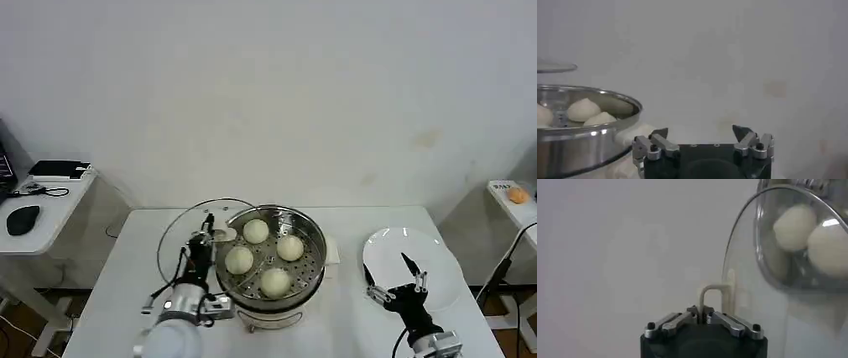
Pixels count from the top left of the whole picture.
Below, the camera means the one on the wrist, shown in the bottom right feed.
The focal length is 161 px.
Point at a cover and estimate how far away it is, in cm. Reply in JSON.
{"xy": [750, 310], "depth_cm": 54.7}
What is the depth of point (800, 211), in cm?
25.3
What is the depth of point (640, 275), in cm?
54.5
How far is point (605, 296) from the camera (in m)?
0.549
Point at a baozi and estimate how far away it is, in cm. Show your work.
Location: (794, 225)
Opposite edges: (783, 249), (804, 205)
Span in pixels = √((804 - 783)² + (249 - 205)²) = 49 px
Actual span ≈ 7.5 cm
Distance = focal length × actual span / span in pixels = 161 × 7.5 / 49 = 24.6 cm
